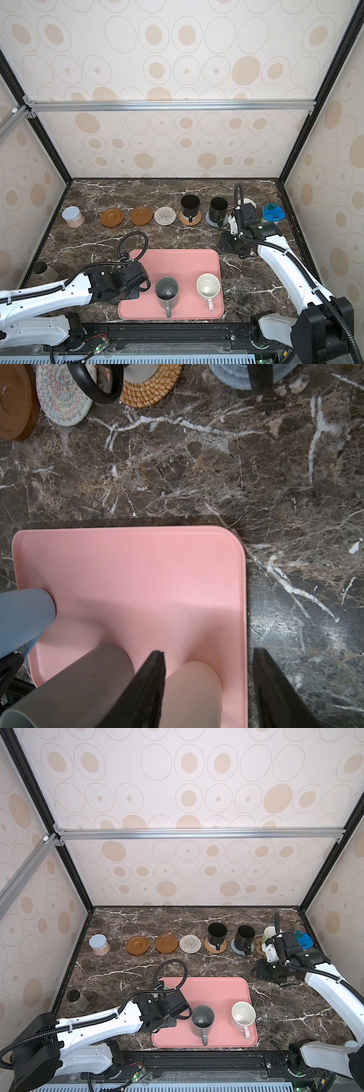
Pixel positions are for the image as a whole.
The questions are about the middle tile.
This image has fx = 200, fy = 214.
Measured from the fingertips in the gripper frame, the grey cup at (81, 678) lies 0.148 m left, 0.152 m down and 0.088 m forward.
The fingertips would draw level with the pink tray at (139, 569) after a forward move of 0.163 m.
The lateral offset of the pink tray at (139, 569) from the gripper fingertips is 0.088 m left.
